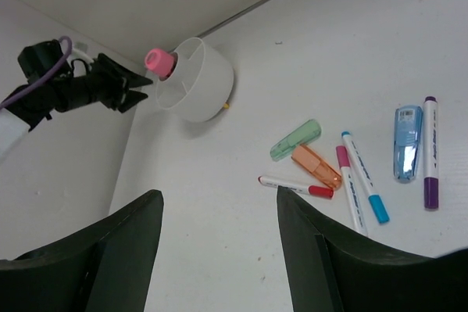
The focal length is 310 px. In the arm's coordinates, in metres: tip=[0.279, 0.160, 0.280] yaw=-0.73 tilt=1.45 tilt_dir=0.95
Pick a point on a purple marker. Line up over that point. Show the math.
Purple marker: at (430, 183)
Spot straight below the gripper: (404, 265)
Offset right in the picture ≈ 0.050 m
Offset up in the picture ≈ 0.072 m
Picture right, in the arm's axes = (cos(yaw), sin(yaw)) = (cos(-0.73), sin(-0.73)) = (0.745, -0.667)
Picture up, in the arm's axes = (-sin(yaw), cos(yaw)) = (0.667, 0.745)
Move = offset right * picture right + offset up * picture up = 0.050 * (0.745, -0.667) + 0.072 * (0.667, 0.745) = (0.085, 0.020) m
Goal = tip + move = (0.279, 0.160) + (0.085, 0.020) = (0.364, 0.180) m
Distance to move = sqrt(0.085^2 + 0.020^2) = 0.087 m
Lined up to begin with (within 0.02 m)? 0.087 >= 0.02, so no
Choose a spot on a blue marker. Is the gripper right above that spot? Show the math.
Blue marker: at (373, 197)
Spot straight below the gripper: (404, 265)
Offset right in the picture ≈ -0.009 m
Offset up in the picture ≈ 0.074 m
Picture right, in the arm's axes = (cos(yaw), sin(yaw)) = (cos(-0.73), sin(-0.73)) = (0.745, -0.667)
Picture up, in the arm's axes = (-sin(yaw), cos(yaw)) = (0.667, 0.745)
Move = offset right * picture right + offset up * picture up = -0.009 * (0.745, -0.667) + 0.074 * (0.667, 0.745) = (0.043, 0.061) m
Goal = tip + move = (0.279, 0.160) + (0.043, 0.061) = (0.322, 0.221) m
Distance to move = sqrt(0.043^2 + 0.061^2) = 0.075 m
Lined up (within 0.02 m)? 0.075 >= 0.02, so no
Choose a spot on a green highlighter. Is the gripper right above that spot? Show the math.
Green highlighter: at (305, 133)
Spot straight below the gripper: (404, 265)
Offset right in the picture ≈ -0.075 m
Offset up in the picture ≈ 0.190 m
Picture right, in the arm's axes = (cos(yaw), sin(yaw)) = (cos(-0.73), sin(-0.73)) = (0.745, -0.667)
Picture up, in the arm's axes = (-sin(yaw), cos(yaw)) = (0.667, 0.745)
Move = offset right * picture right + offset up * picture up = -0.075 * (0.745, -0.667) + 0.190 * (0.667, 0.745) = (0.071, 0.192) m
Goal = tip + move = (0.279, 0.160) + (0.071, 0.192) = (0.350, 0.352) m
Distance to move = sqrt(0.071^2 + 0.192^2) = 0.205 m
Lined up (within 0.02 m)? 0.205 >= 0.02, so no
